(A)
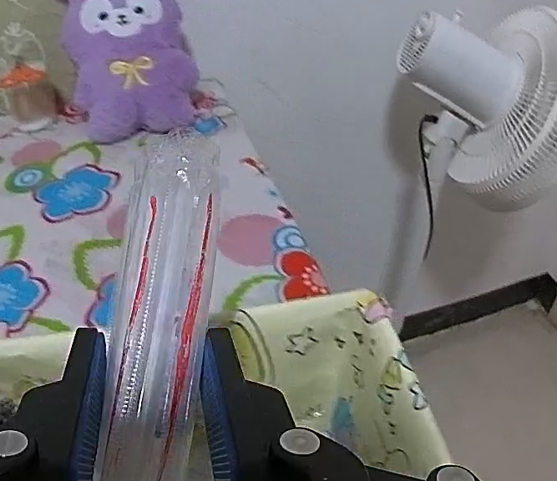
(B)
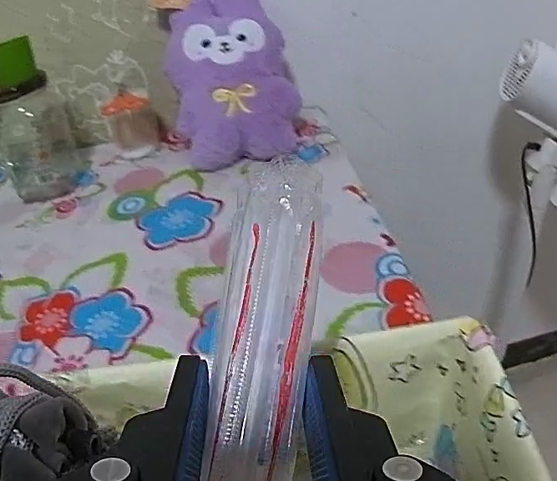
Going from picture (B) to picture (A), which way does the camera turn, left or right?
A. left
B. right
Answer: B
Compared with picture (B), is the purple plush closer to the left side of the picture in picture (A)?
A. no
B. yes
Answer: B
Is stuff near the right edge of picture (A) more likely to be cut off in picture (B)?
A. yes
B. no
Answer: A
